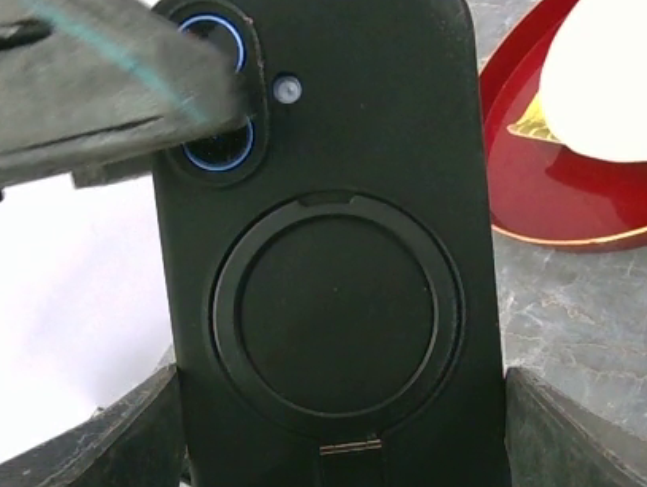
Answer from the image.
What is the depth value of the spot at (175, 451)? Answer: Around 12.6 cm.
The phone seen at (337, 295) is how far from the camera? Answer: Around 13.9 cm.
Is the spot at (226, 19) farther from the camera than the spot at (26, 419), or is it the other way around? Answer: The spot at (26, 419).
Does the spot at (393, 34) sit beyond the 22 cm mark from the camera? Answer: No.
